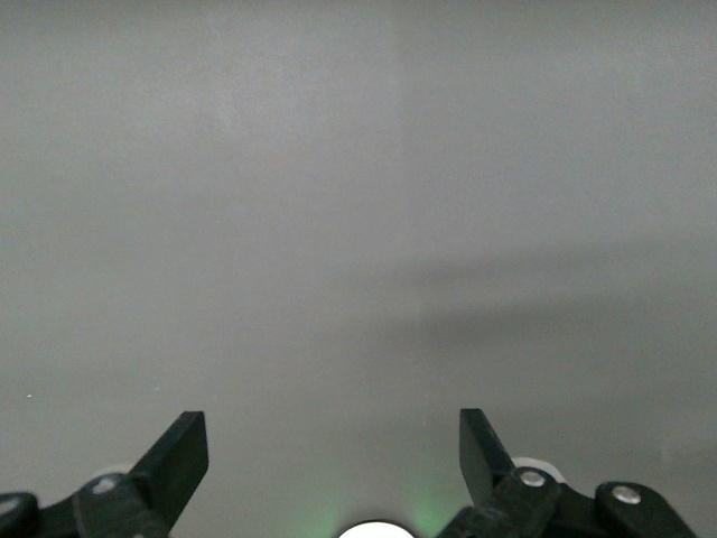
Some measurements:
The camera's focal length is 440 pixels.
The actual distance between pixel x=294, y=136 and pixel x=25, y=201 is close to 358 mm.
From the lens, pixel x=20, y=300 is about 585 mm away.
Along the camera's viewing axis, pixel x=678, y=226 is 563 mm out.
The photo places pixel x=327, y=521 at a depth of 675 mm.
Of pixel x=235, y=484 and pixel x=294, y=136, the lower depth value goes to pixel x=294, y=136.
